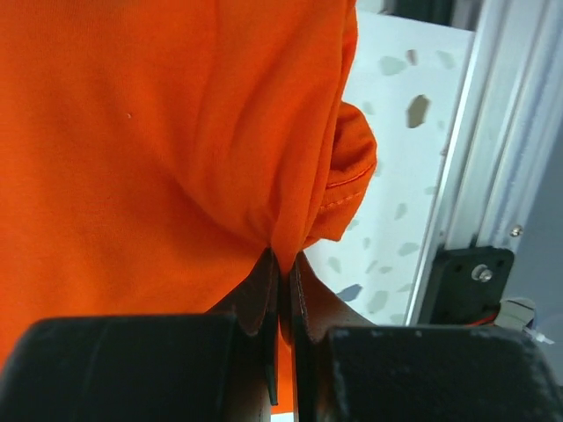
What's the z-distance of the point at (475,175) from the camera?
23.0 cm
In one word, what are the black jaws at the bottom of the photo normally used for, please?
Gripping
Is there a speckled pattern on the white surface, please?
Yes, it has scattered flecks.
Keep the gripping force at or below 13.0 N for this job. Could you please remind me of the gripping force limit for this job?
13.0 N
Tell me the distance from the viewpoint to the spot at (354,195).
14.5 cm
At what distance from the camera does the spot at (339,151) appear?
13.8 cm
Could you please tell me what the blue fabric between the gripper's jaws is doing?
The fabric is orange, not blue; it's being pinched.
How far away does the spot at (136,284) sit from the point where this was shot?
16.2 cm
